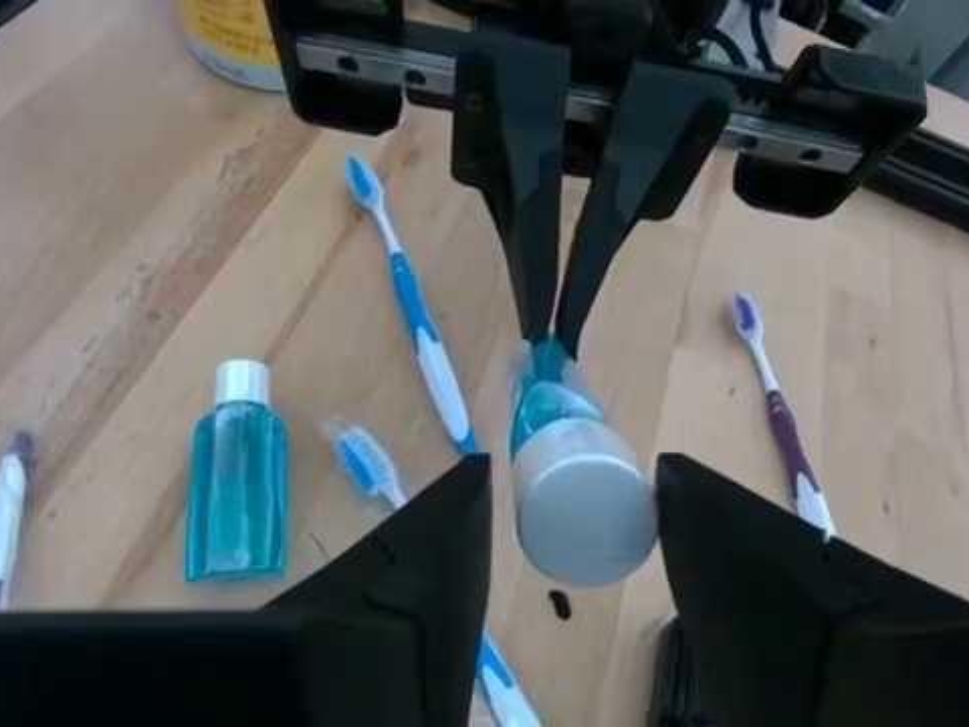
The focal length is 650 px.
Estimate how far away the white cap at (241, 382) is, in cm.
26.2
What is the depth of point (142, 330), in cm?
29.5
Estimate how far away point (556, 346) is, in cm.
15.1
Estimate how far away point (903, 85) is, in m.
0.174
